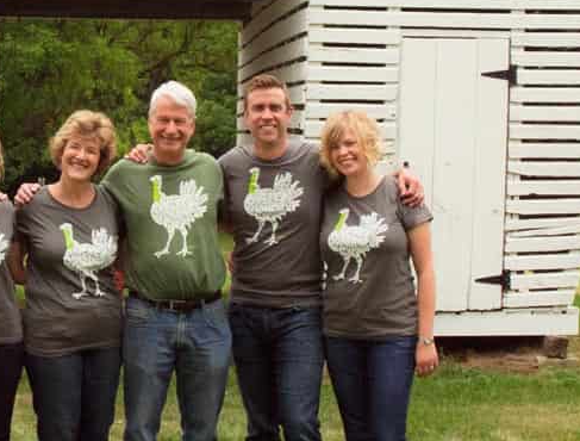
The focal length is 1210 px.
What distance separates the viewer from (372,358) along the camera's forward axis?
4.96m

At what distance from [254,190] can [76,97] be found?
1773cm

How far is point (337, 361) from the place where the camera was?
4.99 meters

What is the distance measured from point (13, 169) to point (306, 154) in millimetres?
23010

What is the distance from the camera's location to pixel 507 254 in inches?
375

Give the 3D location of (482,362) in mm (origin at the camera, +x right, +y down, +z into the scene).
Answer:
(1464, 1081, 9736)

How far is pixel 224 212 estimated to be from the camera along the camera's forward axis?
5078mm

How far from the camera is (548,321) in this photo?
31.7 feet

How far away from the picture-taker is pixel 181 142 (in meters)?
4.85

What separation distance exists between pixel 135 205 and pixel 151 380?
72 centimetres

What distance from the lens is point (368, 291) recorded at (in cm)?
488

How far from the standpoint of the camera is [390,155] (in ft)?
30.3

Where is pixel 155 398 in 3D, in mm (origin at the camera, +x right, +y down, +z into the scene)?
(-558, 733, 5037)

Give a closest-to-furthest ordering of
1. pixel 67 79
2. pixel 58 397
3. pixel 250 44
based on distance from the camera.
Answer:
pixel 58 397 → pixel 250 44 → pixel 67 79

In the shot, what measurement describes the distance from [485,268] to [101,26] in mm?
17688

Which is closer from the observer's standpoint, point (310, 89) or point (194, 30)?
point (310, 89)

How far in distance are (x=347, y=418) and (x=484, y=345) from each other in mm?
5228

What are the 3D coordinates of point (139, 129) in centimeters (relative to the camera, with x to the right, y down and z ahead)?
(-319, -193, 2559)

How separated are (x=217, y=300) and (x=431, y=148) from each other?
4521mm

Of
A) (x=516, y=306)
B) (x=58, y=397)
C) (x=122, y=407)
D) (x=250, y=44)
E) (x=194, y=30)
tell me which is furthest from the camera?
(x=194, y=30)

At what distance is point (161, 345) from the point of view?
4.96 metres

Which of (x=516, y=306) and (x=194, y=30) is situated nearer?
(x=516, y=306)

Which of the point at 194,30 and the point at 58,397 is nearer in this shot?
the point at 58,397
